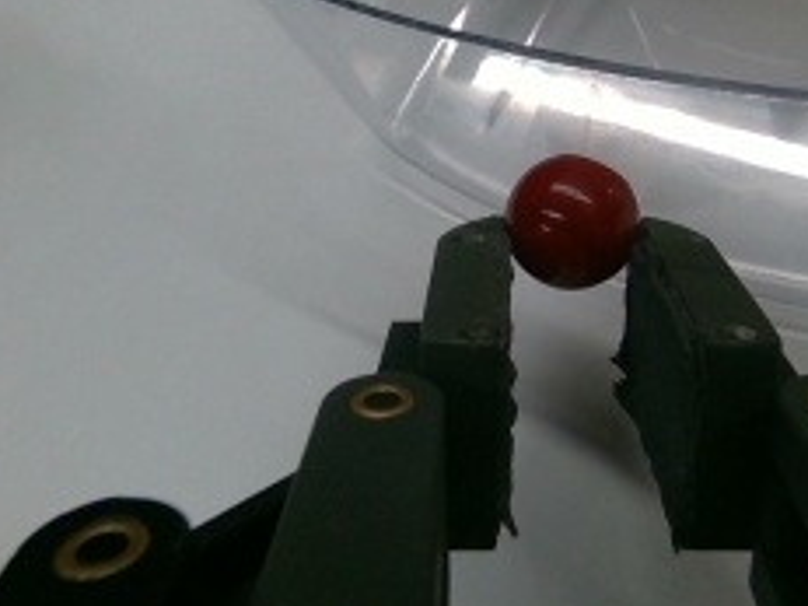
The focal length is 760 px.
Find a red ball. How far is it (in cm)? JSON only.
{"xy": [571, 222], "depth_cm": 9.1}
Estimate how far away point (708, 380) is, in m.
0.07
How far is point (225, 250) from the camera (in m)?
0.15
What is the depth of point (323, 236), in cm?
15.0
